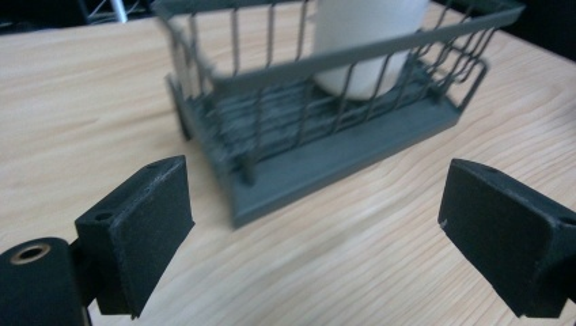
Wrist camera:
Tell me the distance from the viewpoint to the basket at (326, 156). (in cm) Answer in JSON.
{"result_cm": 21.0}
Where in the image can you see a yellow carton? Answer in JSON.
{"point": null}
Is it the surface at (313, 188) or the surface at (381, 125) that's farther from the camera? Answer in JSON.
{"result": "surface at (381, 125)"}
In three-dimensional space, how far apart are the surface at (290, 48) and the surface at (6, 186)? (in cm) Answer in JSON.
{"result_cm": 30.8}
